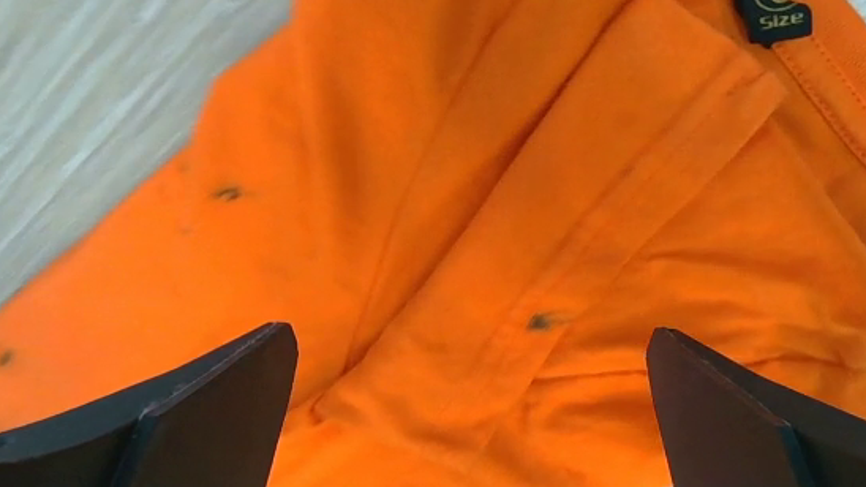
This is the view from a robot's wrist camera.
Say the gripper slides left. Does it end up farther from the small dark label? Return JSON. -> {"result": true}
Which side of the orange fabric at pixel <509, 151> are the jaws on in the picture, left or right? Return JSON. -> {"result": "left"}
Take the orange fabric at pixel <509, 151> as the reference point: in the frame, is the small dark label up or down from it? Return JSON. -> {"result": "up"}
